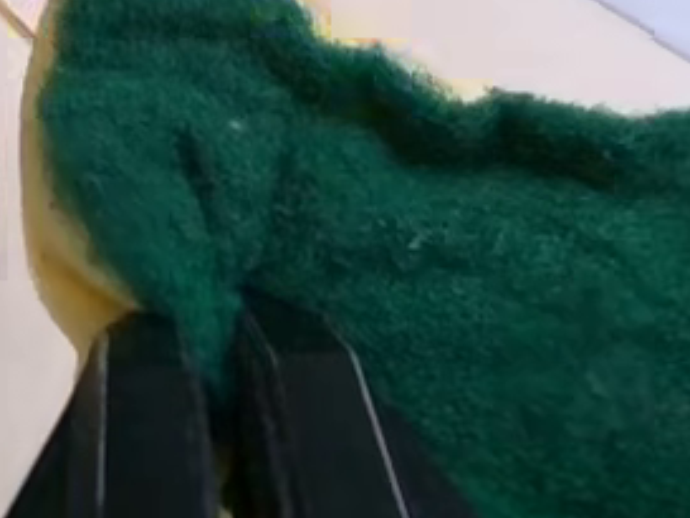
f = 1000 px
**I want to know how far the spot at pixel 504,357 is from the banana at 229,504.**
I can't see the banana here.

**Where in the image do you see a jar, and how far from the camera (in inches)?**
I'd need a view that shows the jar, and this one doesn't.

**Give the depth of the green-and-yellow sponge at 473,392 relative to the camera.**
4.1 inches

